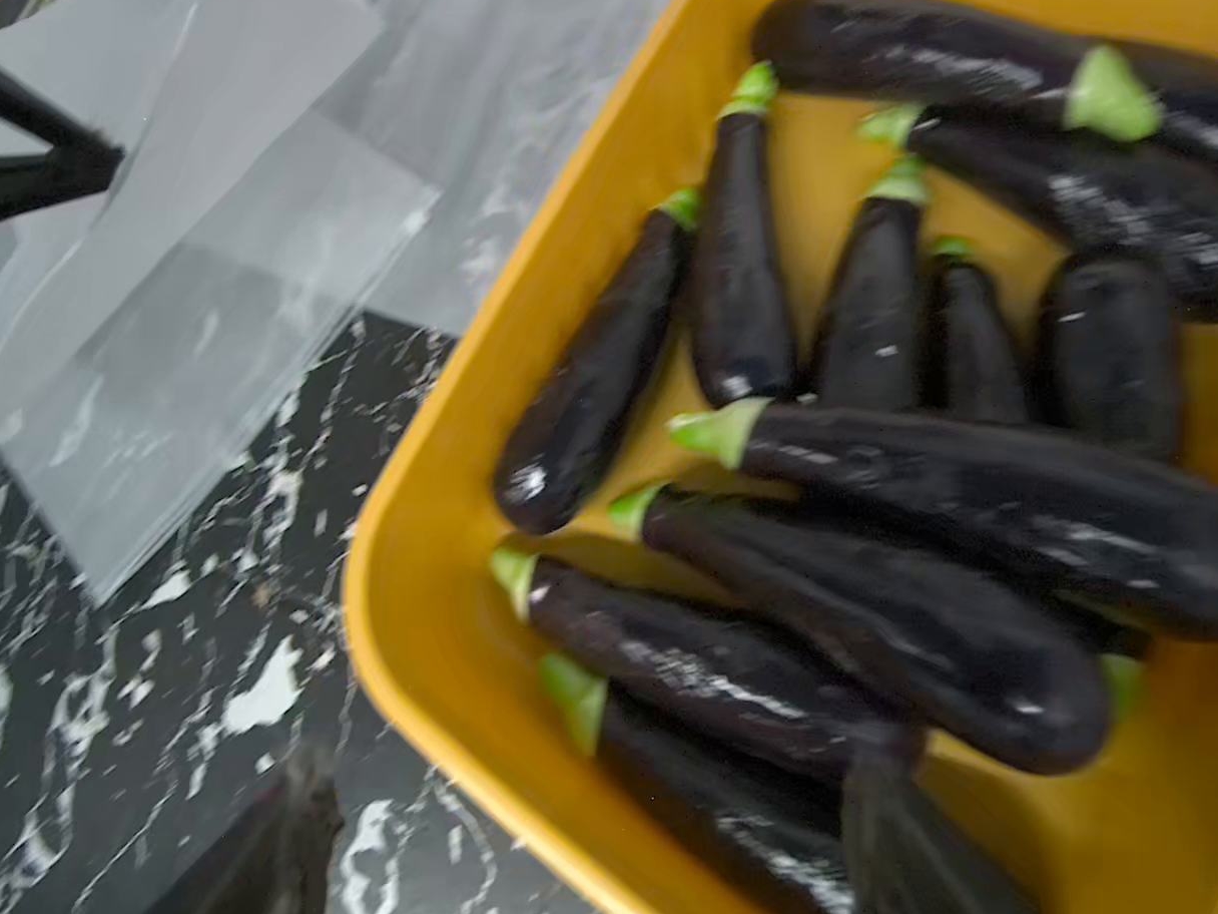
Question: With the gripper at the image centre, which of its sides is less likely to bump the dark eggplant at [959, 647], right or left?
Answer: Left.

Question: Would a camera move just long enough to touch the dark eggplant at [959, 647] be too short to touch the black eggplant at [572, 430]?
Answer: Yes.

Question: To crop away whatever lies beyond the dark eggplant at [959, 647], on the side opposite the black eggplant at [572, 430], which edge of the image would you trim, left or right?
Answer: Right.

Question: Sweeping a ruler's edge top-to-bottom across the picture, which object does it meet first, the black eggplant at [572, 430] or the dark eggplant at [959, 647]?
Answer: The black eggplant.

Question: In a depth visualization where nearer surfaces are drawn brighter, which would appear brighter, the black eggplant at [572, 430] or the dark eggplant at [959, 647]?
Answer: The dark eggplant.

